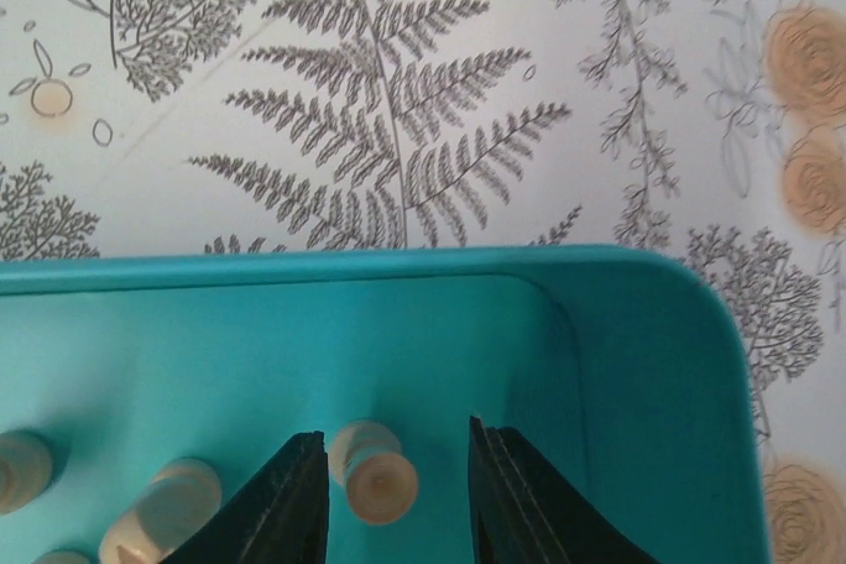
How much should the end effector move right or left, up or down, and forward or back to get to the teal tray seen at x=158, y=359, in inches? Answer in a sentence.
The move is 2.3 inches left, 0.1 inches up and 1.1 inches forward.
